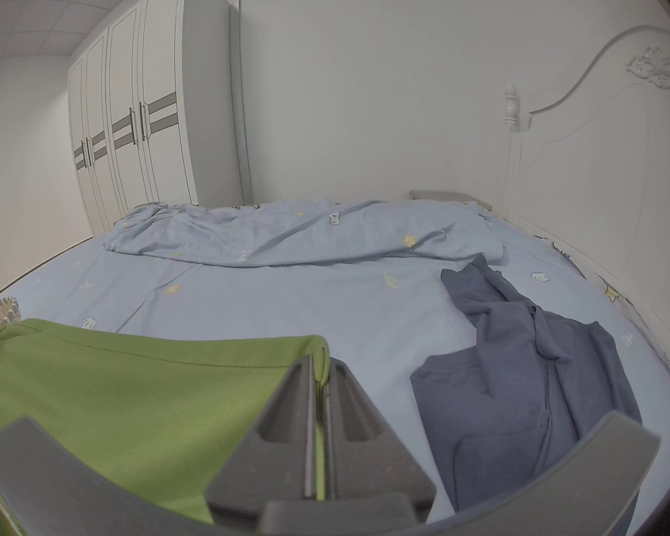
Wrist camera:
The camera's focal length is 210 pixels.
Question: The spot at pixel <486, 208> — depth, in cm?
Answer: 91.4 cm

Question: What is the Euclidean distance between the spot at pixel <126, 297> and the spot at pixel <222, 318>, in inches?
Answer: 10.1 in

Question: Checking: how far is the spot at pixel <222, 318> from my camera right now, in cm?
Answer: 30.2 cm

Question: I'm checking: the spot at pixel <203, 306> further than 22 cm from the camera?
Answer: yes

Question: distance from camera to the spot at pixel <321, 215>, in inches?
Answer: 21.6 in

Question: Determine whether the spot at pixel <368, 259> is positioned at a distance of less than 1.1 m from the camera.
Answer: yes

